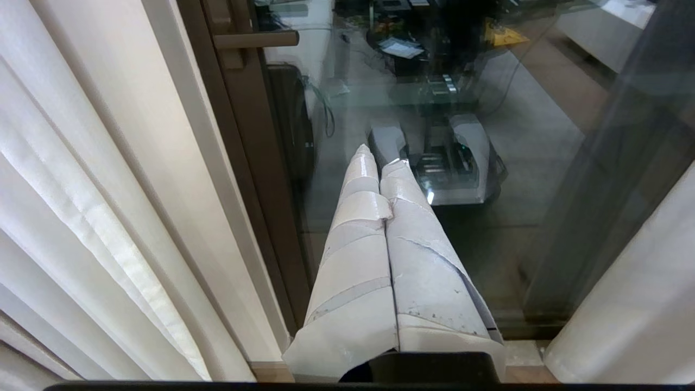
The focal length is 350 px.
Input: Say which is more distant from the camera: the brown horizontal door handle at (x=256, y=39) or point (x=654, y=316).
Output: point (x=654, y=316)
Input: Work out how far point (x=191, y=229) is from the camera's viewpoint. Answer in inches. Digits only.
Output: 27
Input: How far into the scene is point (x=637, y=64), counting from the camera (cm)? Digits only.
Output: 59
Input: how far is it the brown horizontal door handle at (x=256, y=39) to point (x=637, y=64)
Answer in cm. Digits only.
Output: 63
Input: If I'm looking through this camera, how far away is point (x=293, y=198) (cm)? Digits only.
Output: 78
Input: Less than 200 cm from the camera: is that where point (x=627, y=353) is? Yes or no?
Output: Yes
